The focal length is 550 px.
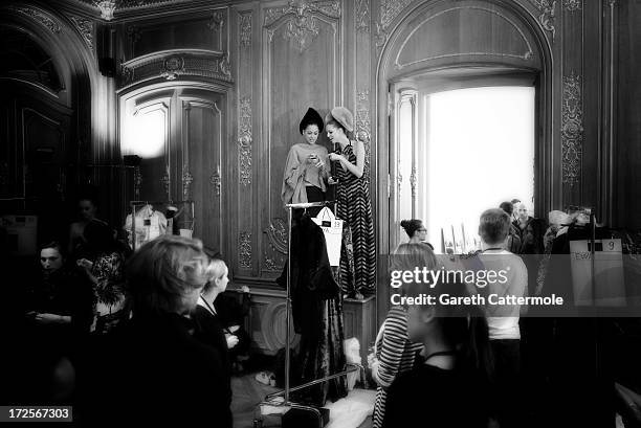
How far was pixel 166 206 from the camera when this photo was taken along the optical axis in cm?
515

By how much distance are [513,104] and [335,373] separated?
245 cm

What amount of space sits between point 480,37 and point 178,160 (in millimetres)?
2856

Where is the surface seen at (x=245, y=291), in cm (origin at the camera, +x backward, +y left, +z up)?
(-453, 62, -64)

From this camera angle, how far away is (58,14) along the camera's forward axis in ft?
16.3

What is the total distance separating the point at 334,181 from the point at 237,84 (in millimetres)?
1438

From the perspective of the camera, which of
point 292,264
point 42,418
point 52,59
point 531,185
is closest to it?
point 42,418

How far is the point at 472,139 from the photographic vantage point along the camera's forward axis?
176 inches

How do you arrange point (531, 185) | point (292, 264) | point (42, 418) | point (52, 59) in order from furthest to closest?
point (52, 59), point (531, 185), point (292, 264), point (42, 418)

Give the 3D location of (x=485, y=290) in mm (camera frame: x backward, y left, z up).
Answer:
(-2170, -653, -303)

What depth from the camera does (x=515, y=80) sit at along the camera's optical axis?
13.8 ft

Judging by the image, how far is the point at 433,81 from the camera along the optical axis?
4.53 meters

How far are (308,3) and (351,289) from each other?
7.80ft

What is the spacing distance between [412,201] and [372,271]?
79cm

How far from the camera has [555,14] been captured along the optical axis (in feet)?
12.4

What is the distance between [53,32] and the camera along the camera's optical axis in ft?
16.2

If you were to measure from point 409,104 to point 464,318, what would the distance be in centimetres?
339

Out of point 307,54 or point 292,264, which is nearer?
point 292,264

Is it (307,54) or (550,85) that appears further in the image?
(307,54)

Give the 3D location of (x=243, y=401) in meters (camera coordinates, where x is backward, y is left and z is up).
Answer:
(-3.60, 0.51, -1.23)

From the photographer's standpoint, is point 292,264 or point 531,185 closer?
point 292,264

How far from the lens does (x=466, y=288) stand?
148cm

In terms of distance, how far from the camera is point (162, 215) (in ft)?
16.4
